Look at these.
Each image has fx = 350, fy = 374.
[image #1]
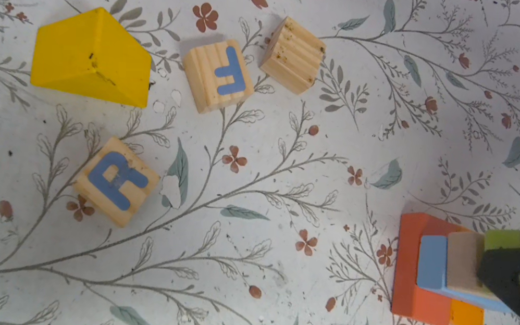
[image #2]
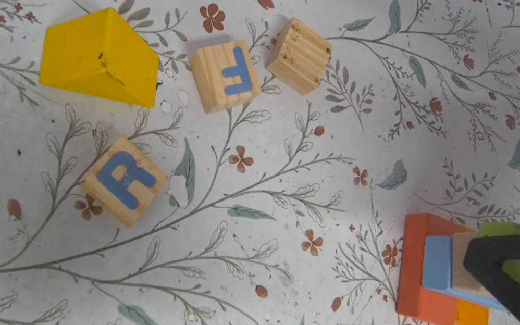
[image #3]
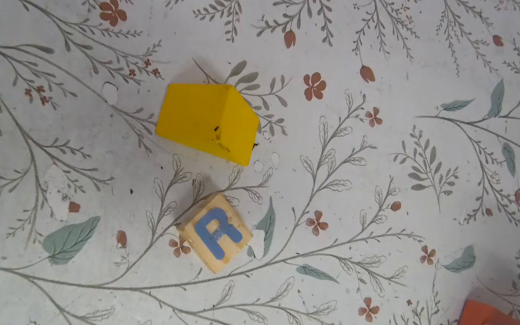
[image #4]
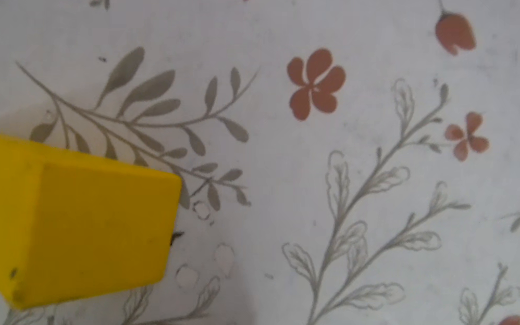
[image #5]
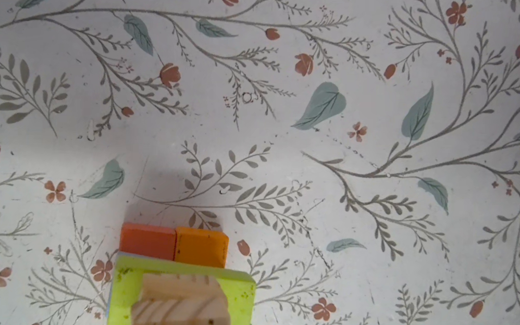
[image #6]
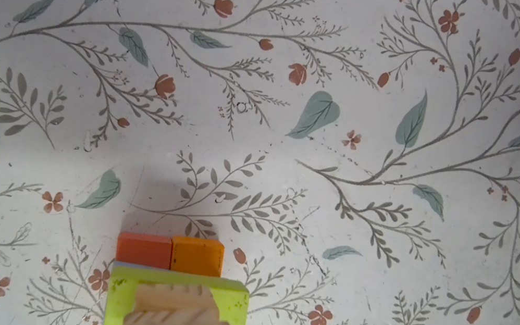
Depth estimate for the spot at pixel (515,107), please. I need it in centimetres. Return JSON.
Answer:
{"answer_cm": 26.1}
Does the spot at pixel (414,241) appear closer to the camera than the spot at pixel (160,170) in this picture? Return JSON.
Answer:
{"answer": false}
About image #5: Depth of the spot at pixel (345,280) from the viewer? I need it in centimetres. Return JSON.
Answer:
{"answer_cm": 22.9}
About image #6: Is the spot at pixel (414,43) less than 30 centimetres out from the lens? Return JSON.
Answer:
{"answer": true}
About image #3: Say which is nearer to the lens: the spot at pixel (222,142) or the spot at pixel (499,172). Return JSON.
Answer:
{"answer": "spot at pixel (222,142)"}
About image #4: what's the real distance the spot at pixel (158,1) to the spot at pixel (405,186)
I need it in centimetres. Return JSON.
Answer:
{"answer_cm": 8.3}
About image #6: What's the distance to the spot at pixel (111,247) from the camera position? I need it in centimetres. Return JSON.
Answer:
{"answer_cm": 18.7}
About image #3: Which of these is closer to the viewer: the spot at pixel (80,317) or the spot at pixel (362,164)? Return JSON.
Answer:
{"answer": "spot at pixel (80,317)"}
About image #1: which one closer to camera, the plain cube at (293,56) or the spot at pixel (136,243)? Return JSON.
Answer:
{"answer": "spot at pixel (136,243)"}
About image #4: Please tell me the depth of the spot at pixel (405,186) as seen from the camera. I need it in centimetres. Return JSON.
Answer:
{"answer_cm": 11.0}
